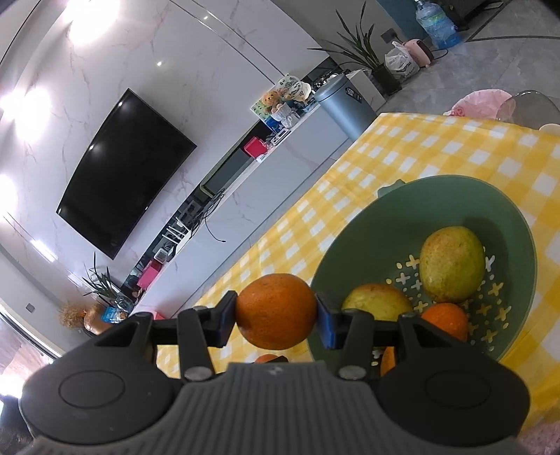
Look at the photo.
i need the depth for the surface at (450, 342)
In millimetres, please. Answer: 63mm
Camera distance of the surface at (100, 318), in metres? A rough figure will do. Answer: 2.21m
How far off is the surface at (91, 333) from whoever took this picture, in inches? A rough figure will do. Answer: 90in
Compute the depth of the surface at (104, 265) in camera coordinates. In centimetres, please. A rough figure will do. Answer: 208cm
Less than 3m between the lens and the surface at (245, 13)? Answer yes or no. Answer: yes
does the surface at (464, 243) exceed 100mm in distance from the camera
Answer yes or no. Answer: yes
